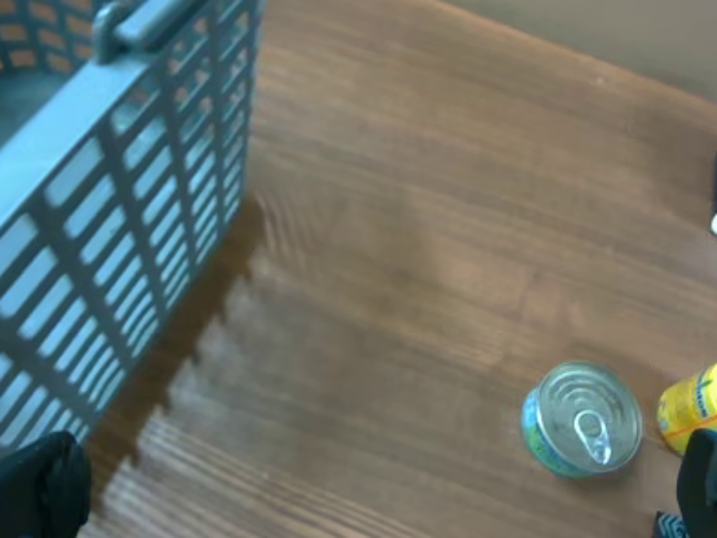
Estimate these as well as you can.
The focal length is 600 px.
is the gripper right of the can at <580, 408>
No
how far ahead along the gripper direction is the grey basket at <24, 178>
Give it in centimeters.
8.1 cm
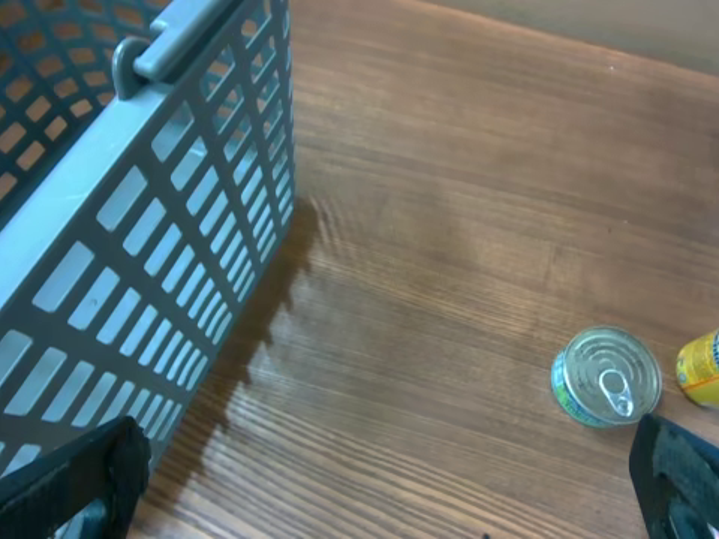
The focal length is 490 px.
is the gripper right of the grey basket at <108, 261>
Yes
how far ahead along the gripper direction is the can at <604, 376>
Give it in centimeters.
22.6 cm
